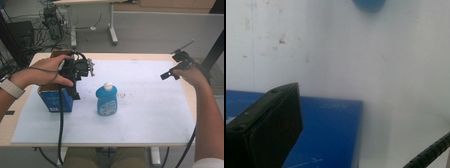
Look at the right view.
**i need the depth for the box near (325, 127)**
223 millimeters

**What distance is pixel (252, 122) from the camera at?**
69 millimeters

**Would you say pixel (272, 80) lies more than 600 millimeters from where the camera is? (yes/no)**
no

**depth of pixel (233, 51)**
317 millimeters

